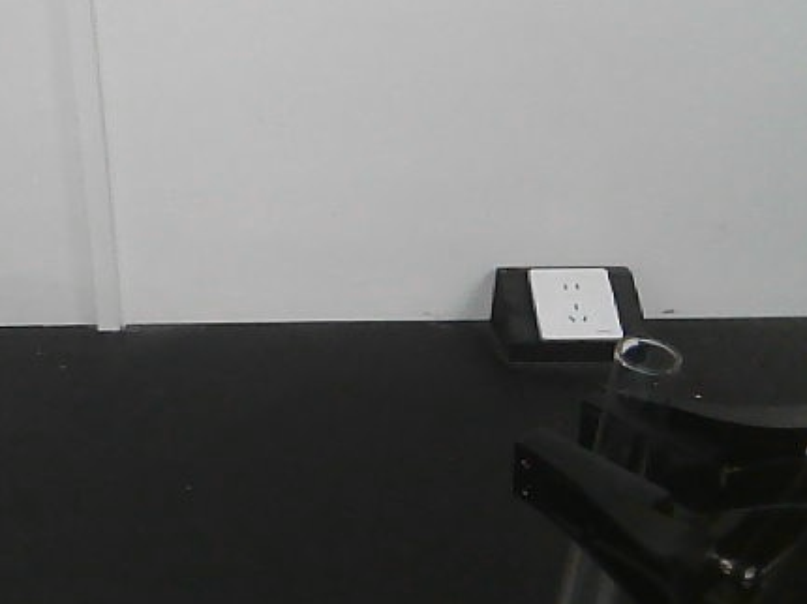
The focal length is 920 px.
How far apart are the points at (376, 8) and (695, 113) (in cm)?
35.8
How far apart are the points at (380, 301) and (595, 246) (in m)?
0.246
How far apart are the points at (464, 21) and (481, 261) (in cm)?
26.5
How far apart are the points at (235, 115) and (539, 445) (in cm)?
71.2
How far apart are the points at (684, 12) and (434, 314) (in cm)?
40.4
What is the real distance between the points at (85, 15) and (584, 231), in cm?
57.6
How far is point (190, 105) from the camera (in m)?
0.949
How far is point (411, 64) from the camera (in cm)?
93.3
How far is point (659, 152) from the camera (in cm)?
98.8
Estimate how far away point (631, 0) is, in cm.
91.6
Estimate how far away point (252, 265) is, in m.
1.027
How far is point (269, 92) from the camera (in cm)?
94.4
